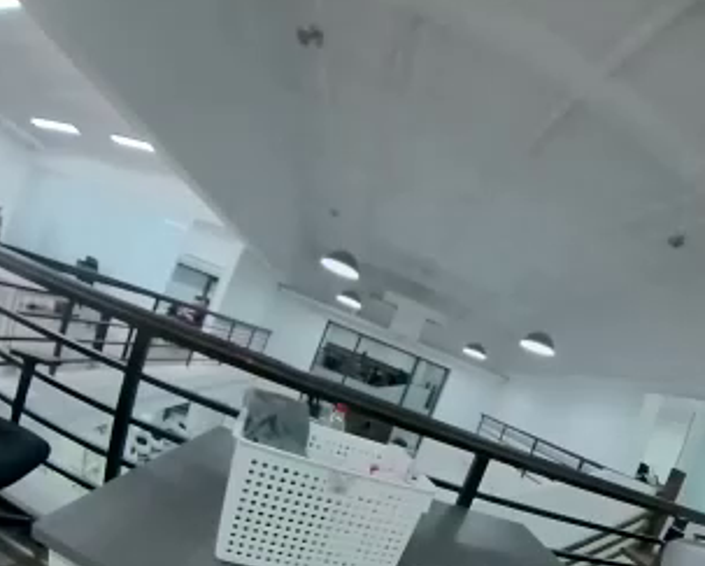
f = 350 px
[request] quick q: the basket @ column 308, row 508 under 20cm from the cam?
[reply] no
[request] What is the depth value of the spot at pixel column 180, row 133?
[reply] 316cm
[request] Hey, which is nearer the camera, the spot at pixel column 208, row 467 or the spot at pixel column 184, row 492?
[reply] the spot at pixel column 184, row 492
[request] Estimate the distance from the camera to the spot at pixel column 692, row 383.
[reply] 274cm
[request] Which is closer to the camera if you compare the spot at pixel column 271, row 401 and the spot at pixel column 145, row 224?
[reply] the spot at pixel column 271, row 401
